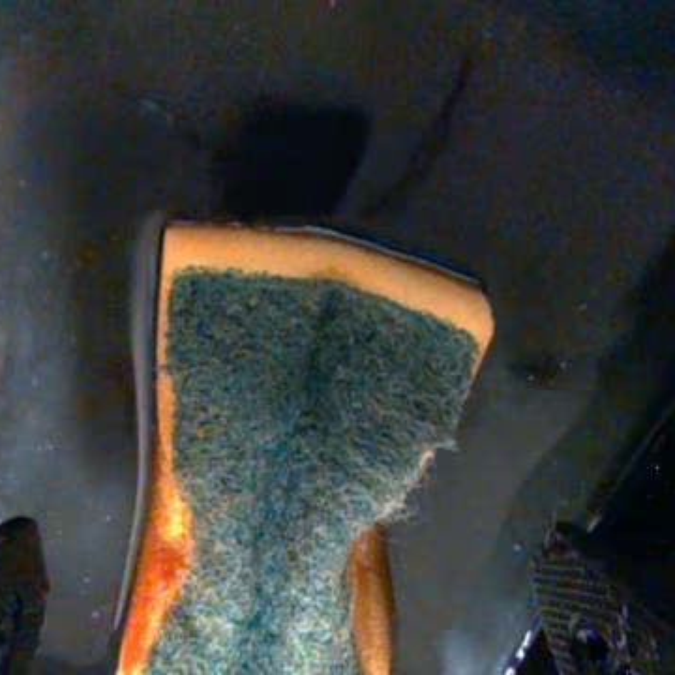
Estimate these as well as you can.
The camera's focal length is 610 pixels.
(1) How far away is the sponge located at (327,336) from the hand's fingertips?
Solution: 0.03 m.
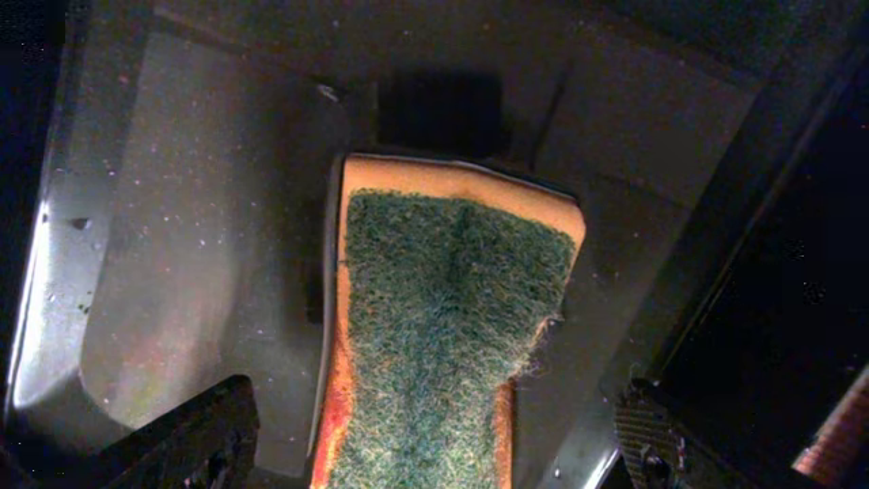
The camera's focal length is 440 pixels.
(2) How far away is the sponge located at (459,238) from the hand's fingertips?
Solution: 0.04 m.
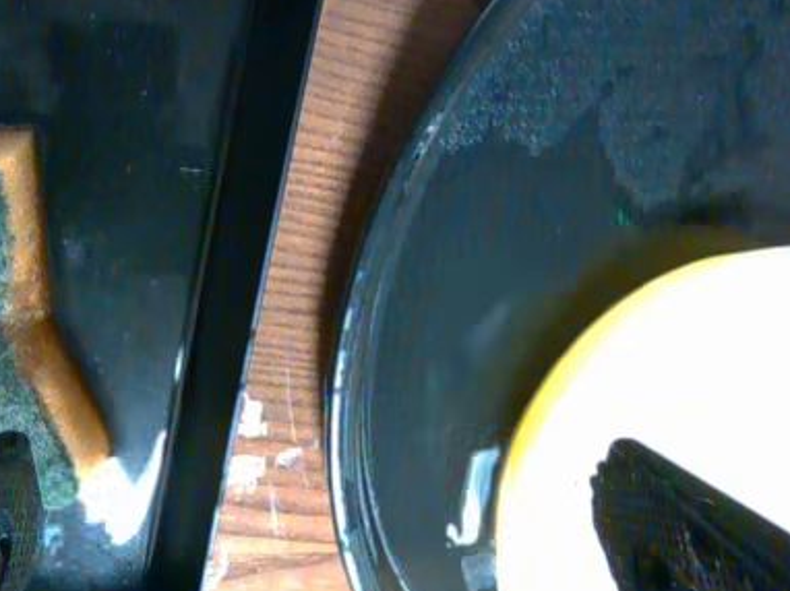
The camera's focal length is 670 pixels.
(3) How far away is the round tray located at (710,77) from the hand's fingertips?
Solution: 0.19 m.
